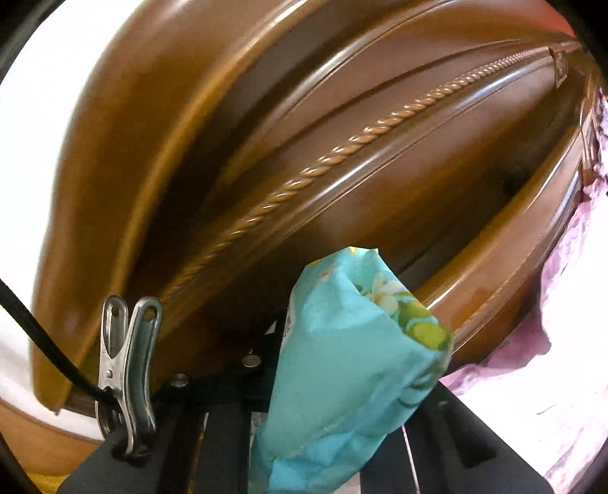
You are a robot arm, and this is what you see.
Next, the distance between the surface at column 459, row 255 and the surface at column 482, row 334. (Unit: centimetres)
~10.2 cm
Where along the depth axis is the surface at column 415, row 290, counting from the camera, in centimetres?
Looks like 16.8 cm.
Tell which is farther away: the surface at column 481, row 340 or the surface at column 437, row 302.
Looks like the surface at column 481, row 340.
Depth of the surface at column 481, row 361 from the viewer, in centimetres?
Maybe 19.0 cm.
More than 30 cm between the camera and the surface at column 453, row 250?
No.
From this vantage point, how far off is the surface at column 482, row 334, in centimetres?
Roughly 18.2 cm.
